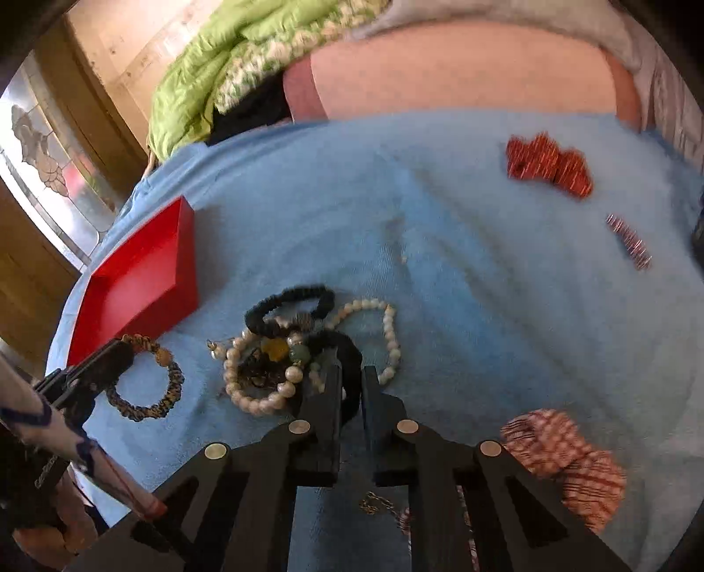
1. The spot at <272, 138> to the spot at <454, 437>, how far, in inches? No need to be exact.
22 in
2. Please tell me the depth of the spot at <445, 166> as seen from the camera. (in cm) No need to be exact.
24 cm
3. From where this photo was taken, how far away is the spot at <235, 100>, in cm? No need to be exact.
48 cm
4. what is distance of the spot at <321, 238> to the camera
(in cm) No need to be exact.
23 cm
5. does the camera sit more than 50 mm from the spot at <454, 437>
yes
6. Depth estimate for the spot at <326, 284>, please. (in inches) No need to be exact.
8 in
